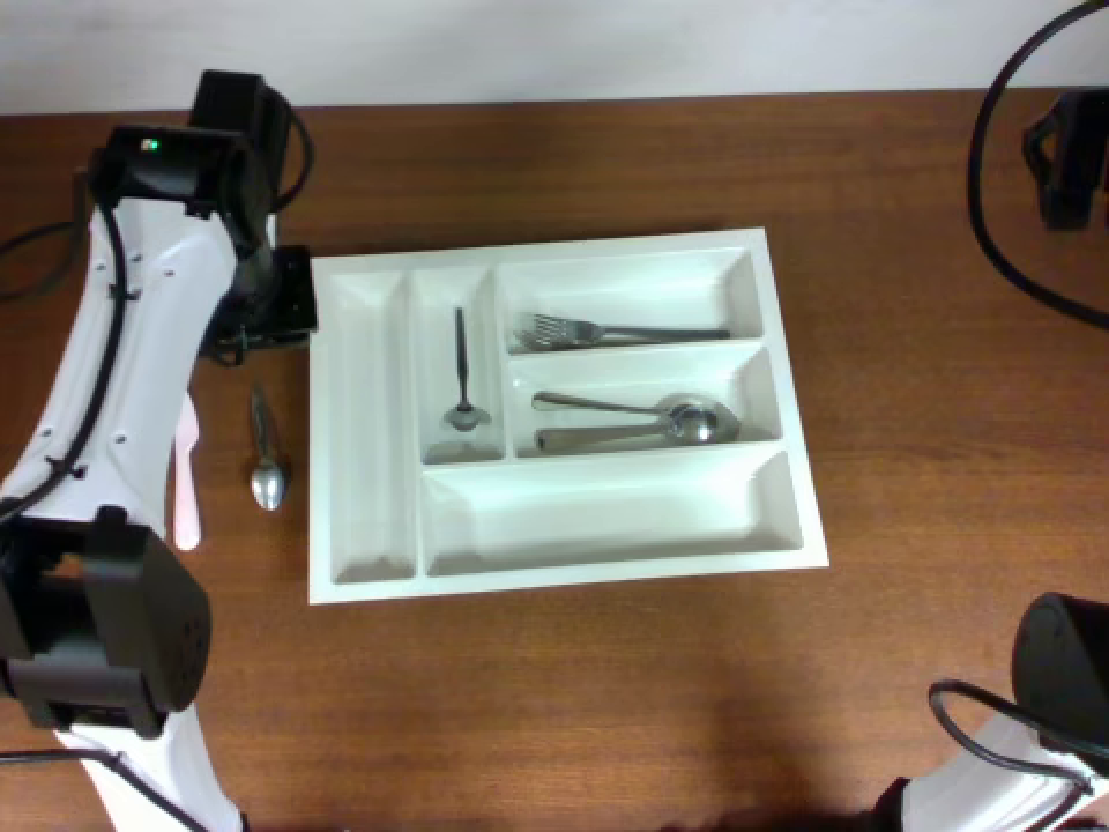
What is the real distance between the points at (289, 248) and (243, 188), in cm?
18.0
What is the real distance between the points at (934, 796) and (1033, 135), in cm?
39.8
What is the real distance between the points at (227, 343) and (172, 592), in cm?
27.7
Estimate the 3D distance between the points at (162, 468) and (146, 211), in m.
0.13
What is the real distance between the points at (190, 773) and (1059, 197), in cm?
55.4
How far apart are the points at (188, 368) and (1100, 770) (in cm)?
45.8
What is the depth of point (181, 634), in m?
0.50
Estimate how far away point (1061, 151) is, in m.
0.50
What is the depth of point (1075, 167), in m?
0.50
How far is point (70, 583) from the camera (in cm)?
51.8
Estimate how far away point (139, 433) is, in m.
0.49
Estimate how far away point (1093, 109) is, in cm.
49.1
